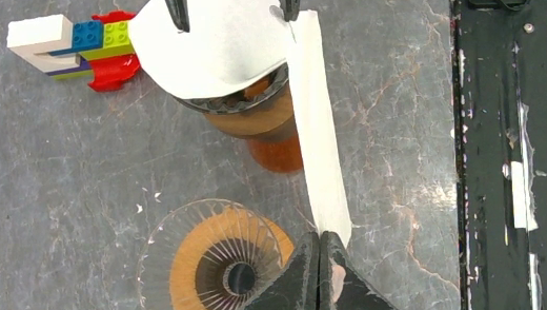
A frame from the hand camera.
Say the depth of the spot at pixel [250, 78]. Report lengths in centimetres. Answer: Depth: 29.4 centimetres.
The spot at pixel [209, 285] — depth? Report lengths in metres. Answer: That's 0.341 metres.
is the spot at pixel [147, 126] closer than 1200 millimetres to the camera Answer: Yes
